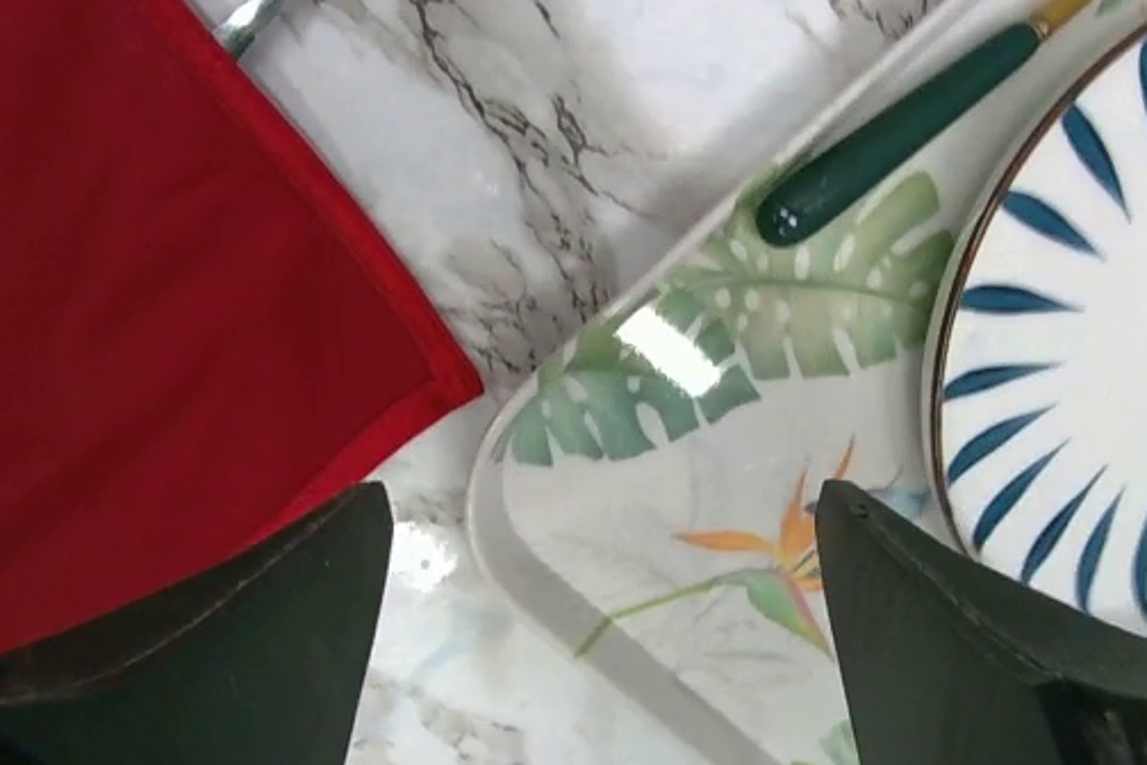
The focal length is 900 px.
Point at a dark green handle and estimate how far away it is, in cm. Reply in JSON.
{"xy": [870, 153], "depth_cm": 22.0}
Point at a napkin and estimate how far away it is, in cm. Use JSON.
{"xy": [167, 344], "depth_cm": 20.3}
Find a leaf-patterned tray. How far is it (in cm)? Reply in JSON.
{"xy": [647, 476], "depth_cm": 24.6}
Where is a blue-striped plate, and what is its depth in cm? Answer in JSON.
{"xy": [1143, 415], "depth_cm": 27.2}
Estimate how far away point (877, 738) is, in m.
0.114
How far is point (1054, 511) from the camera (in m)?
0.274
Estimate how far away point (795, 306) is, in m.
0.238
